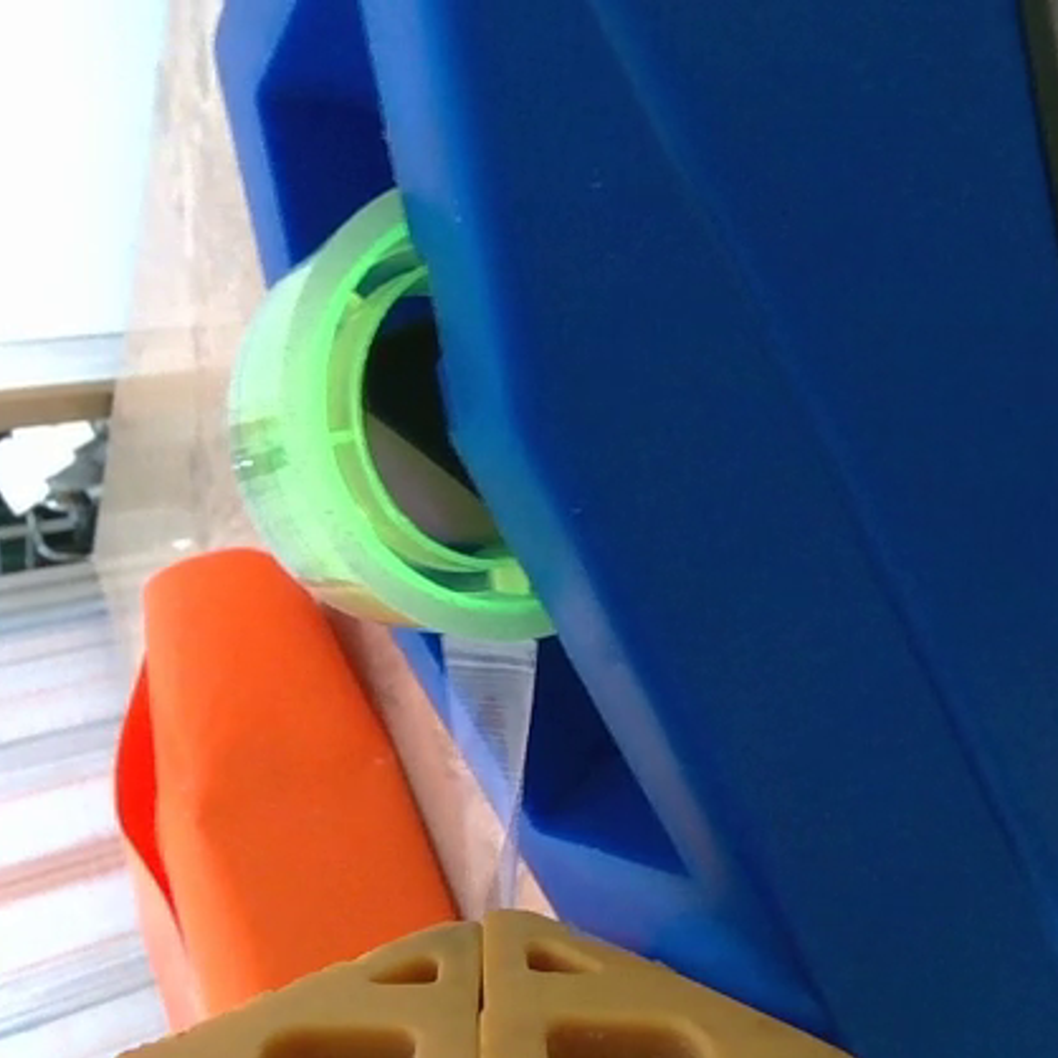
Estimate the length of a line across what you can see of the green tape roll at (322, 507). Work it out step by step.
True size ≈ 3.2 cm
Opposite edges: (295, 272), (419, 625)
Apparent size = √((419 − 295)² + (625 − 272)²) = 374 px
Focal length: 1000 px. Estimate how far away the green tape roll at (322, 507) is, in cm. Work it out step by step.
Distance from the camera = focal length × true size / apparent size = 1000 × 3.2 / 374 = 8.6 cm
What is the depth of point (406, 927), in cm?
27.2
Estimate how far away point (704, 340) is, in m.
0.077
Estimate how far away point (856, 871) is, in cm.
8.3
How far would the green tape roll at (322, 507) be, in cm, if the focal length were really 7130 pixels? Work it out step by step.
Distance from the camera = focal length × true size / apparent size = 7130 × 3.2 / 374 = 61.0 cm
